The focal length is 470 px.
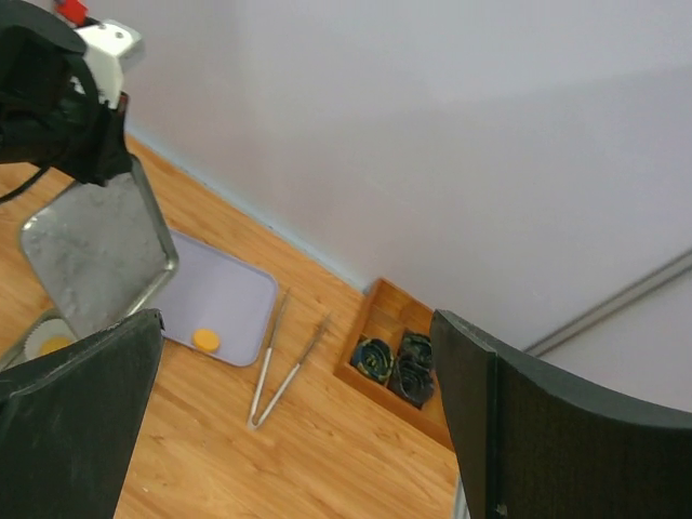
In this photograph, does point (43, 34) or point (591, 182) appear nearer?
point (43, 34)

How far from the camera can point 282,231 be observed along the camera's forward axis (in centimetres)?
105.1

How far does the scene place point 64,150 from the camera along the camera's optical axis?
40.3 centimetres

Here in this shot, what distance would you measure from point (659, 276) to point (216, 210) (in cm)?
84.7

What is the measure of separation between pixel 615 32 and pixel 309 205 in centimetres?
59.4

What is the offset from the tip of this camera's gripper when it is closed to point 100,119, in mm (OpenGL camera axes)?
(-216, 151, -273)

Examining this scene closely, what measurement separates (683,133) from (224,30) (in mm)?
754

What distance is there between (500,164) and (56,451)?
82.4 cm

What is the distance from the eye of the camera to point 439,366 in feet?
0.46

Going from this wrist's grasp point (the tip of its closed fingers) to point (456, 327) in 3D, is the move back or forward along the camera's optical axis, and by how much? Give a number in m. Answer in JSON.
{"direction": "back", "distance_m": 0.024}

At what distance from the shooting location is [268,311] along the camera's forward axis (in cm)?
90.1

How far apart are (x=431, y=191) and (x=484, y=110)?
0.18 m

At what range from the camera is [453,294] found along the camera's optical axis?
1.02 m

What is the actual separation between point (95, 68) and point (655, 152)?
771 mm

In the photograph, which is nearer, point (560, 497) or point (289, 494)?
point (560, 497)

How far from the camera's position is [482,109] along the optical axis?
30.39 inches

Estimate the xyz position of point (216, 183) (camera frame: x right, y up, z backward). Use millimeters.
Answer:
(-293, 172, -1031)

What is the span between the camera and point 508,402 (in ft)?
0.30

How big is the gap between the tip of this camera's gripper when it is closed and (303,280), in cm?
85.2

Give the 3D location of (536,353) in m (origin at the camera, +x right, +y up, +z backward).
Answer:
(0.403, -0.198, -1.017)

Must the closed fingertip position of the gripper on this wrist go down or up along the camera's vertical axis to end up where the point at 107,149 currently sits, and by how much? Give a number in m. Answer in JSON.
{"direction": "up", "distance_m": 0.128}

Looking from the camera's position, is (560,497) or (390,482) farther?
(390,482)

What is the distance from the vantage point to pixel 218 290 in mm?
873

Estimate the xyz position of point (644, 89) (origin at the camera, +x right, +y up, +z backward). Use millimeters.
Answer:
(426, 244, -690)

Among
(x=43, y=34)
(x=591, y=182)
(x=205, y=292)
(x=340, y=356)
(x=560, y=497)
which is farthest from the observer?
(x=340, y=356)

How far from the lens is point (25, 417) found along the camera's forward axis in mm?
75

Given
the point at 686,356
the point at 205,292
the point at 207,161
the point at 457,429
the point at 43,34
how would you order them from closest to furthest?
the point at 457,429 → the point at 43,34 → the point at 686,356 → the point at 205,292 → the point at 207,161
